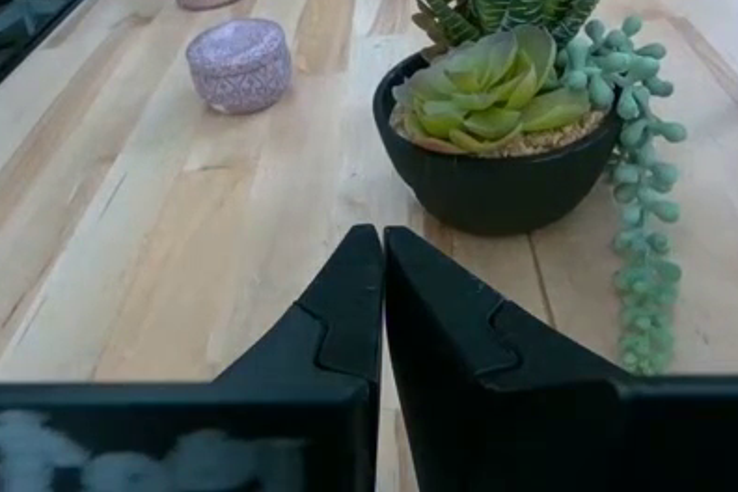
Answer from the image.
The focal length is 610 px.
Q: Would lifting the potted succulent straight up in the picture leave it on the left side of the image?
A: no
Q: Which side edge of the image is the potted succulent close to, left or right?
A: right
